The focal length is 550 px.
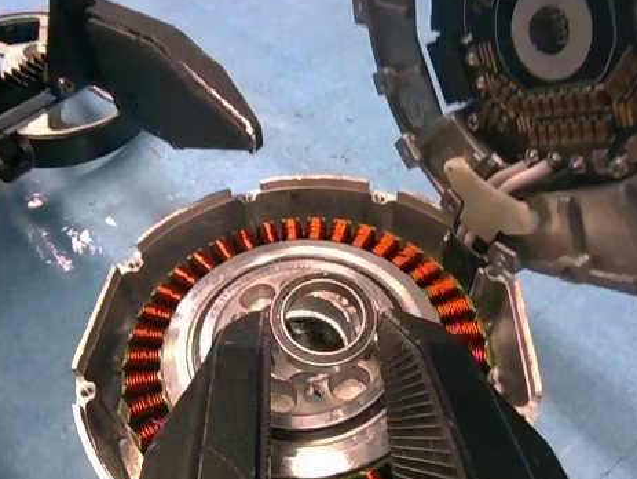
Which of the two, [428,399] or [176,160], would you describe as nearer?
[428,399]

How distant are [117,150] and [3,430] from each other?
119mm

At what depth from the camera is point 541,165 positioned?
4.25 inches

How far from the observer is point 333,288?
0.13 meters

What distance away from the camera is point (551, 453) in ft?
0.22

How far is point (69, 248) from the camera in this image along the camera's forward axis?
18.1 centimetres

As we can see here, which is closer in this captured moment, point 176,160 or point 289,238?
point 289,238

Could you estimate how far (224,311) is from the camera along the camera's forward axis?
0.405 ft

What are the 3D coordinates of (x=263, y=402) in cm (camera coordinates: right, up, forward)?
(-0.7, -2.2, 7.1)

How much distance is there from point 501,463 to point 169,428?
4.0 centimetres

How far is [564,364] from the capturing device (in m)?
0.14

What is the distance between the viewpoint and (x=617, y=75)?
8.9cm

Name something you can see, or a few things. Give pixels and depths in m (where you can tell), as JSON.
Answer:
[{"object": "copper windings", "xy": [384, 244], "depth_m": 0.139}, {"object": "small silver ring", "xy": [322, 314]}]

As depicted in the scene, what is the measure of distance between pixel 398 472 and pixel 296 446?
0.02m

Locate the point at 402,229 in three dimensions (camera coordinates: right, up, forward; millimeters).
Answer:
(21, 3, 145)

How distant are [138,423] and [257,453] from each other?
2.18 inches

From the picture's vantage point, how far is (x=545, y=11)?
9.5 cm

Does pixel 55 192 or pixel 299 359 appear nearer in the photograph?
pixel 299 359
